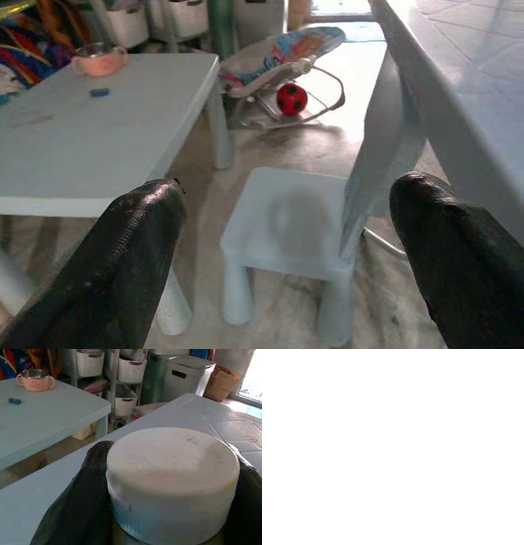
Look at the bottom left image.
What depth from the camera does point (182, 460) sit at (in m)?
0.064

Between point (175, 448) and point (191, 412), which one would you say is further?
point (191, 412)

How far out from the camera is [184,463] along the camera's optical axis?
6.3 centimetres

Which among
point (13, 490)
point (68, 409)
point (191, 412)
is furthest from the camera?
point (68, 409)

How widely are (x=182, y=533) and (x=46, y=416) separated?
0.937 m

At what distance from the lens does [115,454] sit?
0.219 ft

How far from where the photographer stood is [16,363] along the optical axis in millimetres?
1308

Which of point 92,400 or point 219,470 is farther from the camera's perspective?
point 92,400

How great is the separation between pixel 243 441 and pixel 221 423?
0.065 metres

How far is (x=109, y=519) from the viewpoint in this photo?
6.4 centimetres

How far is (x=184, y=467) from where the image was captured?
61mm

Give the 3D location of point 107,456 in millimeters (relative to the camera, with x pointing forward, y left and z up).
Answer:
(68, 7, -3)

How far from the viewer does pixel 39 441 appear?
2.617 ft

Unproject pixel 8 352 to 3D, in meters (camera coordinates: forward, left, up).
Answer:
(1.294, 0.654, 0.512)

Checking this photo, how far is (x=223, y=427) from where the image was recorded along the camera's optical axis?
44.7cm

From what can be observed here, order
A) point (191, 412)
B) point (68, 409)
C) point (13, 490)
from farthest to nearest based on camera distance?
point (68, 409)
point (191, 412)
point (13, 490)

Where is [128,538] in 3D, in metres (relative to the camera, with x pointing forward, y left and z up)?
(0.065, 0.001, -0.026)

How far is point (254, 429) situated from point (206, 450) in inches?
17.84

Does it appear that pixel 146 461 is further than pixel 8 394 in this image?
No

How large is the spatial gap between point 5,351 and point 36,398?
466 mm

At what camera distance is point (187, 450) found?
68 mm

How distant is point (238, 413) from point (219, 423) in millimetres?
99

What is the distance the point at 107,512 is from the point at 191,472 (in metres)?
0.025
